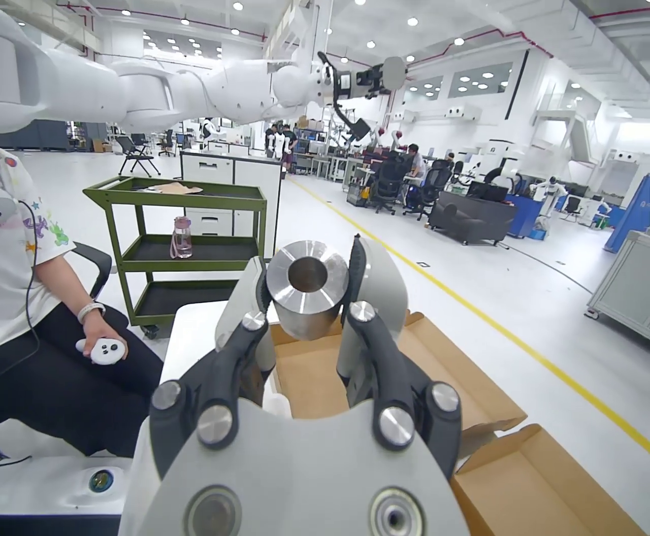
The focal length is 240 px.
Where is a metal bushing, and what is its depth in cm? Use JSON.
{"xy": [307, 278], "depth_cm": 12.1}
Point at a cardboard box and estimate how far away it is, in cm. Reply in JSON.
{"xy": [520, 484], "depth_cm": 32.2}
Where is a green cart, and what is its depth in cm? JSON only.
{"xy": [213, 254], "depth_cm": 133.5}
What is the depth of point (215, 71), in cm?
45.3
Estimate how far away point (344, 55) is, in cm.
571.3
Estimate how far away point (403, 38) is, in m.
4.83
